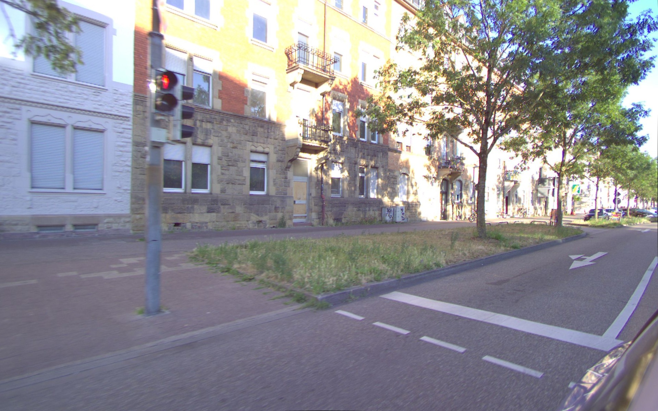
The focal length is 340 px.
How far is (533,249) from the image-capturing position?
11750 mm

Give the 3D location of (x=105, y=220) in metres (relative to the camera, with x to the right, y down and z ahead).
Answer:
(-7.66, 0.62, 11.87)

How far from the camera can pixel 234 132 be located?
15.2 metres

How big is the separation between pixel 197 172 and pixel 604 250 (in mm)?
16572

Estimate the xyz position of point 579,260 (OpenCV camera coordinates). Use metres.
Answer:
(7.12, 1.58, 9.53)

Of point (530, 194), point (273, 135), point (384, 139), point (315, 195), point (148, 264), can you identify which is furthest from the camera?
point (530, 194)

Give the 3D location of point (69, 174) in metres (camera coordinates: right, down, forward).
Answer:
(-8.43, -0.87, 11.21)

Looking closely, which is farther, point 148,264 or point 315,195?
point 315,195

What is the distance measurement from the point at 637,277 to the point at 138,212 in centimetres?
1452

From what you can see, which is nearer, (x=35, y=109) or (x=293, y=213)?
(x=35, y=109)

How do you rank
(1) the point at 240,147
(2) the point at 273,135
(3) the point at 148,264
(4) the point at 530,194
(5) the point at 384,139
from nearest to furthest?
(3) the point at 148,264, (1) the point at 240,147, (2) the point at 273,135, (5) the point at 384,139, (4) the point at 530,194

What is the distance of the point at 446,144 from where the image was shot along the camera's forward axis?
28914 millimetres

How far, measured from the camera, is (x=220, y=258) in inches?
310

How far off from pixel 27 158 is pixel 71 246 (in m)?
3.56

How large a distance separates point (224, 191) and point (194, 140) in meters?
2.42

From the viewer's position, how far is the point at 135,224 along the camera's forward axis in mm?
12520

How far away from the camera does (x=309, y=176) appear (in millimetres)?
18528

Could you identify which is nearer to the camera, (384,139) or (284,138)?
(284,138)

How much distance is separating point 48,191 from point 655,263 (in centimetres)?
1772

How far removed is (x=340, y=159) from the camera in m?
19.9

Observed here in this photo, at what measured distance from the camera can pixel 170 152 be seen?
13.6 metres

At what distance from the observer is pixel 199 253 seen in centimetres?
851

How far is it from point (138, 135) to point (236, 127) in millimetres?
4059
